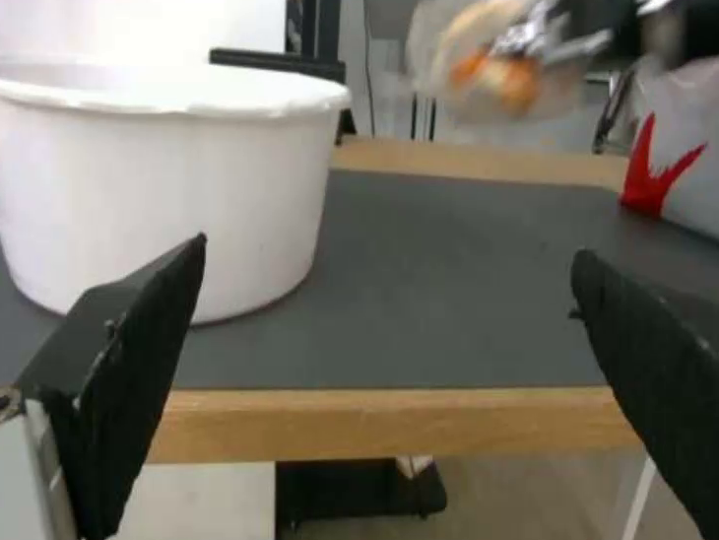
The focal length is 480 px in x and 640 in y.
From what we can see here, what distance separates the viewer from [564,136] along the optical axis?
3.312 metres

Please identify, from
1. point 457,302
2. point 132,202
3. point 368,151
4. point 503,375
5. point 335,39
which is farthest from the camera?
point 335,39

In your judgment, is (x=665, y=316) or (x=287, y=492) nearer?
(x=665, y=316)

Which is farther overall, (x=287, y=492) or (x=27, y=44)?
(x=287, y=492)

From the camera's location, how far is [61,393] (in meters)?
0.076

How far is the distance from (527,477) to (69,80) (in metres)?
1.434

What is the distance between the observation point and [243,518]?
3.471ft

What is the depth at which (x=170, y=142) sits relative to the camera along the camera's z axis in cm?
22.2

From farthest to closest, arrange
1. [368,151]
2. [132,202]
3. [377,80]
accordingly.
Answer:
[377,80]
[368,151]
[132,202]

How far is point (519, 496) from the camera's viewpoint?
1.388 m

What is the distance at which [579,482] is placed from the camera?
57.49 inches

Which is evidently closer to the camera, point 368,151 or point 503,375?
point 503,375

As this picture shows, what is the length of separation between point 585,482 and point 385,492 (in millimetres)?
663

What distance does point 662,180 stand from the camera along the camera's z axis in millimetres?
535

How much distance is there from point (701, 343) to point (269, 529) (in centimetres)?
111.2

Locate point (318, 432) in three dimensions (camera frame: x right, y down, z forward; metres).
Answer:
(-0.021, 0.062, 0.244)

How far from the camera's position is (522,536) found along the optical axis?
1.276 m

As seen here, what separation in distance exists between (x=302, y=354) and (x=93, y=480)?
18.8cm

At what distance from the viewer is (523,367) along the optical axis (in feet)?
0.917

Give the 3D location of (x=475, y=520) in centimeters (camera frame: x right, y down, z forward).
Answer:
(31.3, 50.8, 129.9)

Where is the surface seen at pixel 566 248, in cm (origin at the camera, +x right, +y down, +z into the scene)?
(19.2, -1.5, 44.6)

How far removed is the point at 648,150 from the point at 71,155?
573mm

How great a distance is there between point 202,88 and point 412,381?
26.7 centimetres
